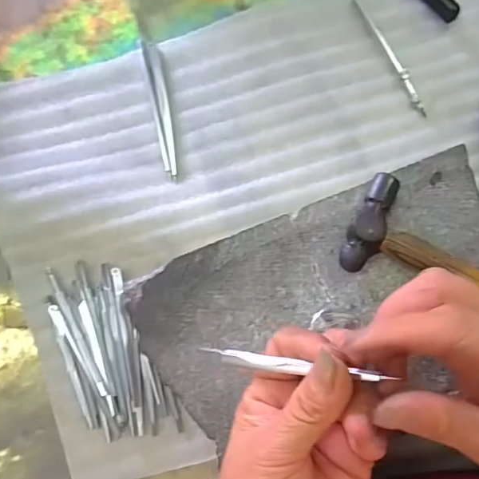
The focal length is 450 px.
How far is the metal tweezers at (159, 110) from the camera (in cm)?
34.4
